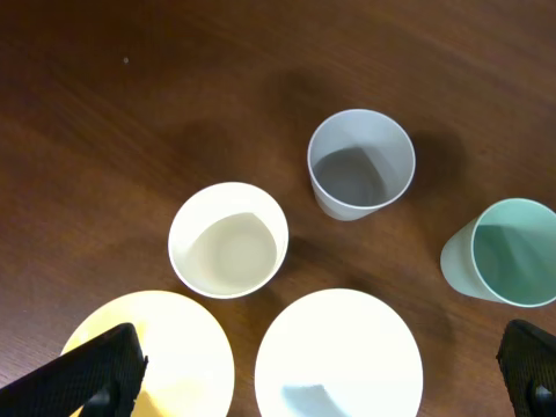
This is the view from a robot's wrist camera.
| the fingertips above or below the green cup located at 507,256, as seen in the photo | below |
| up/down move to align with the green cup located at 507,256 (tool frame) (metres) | down 0.110 |
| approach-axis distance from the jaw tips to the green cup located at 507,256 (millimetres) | 208 |
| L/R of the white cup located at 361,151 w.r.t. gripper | right |
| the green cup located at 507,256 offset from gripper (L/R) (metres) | right 0.161 |
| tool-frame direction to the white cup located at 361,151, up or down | down |
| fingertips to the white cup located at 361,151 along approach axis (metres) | 0.245 |
